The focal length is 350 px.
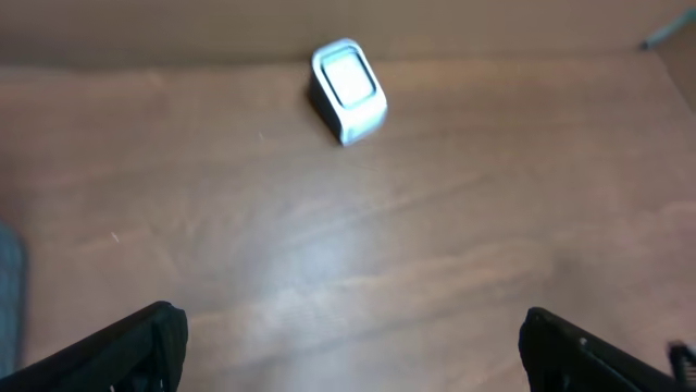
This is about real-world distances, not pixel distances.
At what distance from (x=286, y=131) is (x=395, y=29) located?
254mm

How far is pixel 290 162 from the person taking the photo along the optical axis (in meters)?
0.54

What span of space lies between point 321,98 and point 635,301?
63.2 centimetres

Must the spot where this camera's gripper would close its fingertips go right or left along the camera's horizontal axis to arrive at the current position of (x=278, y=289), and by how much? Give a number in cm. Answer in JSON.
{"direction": "left", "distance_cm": 9.4}

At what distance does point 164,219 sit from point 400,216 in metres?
0.34

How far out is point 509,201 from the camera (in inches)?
24.04

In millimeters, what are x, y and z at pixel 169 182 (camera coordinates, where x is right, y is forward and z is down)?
(-251, 491, -20)

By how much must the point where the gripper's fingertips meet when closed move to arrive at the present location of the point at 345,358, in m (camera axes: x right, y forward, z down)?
(-0.004, 0.370, 0.180)

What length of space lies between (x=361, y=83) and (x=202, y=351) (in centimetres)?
42.4

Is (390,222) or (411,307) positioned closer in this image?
(411,307)

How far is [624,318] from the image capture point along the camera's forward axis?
585mm

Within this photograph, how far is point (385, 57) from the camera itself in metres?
0.65

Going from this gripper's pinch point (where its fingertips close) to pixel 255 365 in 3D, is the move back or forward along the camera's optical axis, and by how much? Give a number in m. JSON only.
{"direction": "forward", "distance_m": 0.343}

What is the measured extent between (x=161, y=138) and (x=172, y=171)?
55mm

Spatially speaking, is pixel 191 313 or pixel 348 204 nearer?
pixel 191 313

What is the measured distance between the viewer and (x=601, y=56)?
81.3 cm

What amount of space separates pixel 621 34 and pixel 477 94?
383mm

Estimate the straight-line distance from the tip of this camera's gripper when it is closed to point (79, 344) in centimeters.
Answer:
5.8

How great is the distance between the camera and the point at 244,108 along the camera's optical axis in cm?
55.7

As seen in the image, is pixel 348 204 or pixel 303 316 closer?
pixel 303 316

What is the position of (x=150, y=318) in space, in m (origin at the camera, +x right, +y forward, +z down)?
(-0.047, 0.083, 0.029)

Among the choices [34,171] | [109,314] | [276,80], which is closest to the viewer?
[109,314]

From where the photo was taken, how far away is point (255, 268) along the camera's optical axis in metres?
0.48

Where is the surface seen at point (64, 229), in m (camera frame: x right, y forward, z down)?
(-0.359, 0.441, 0.041)

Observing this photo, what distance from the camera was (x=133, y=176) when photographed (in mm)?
482

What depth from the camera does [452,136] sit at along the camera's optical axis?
2.072ft

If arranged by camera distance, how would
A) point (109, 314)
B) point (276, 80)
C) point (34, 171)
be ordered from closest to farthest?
point (109, 314)
point (34, 171)
point (276, 80)
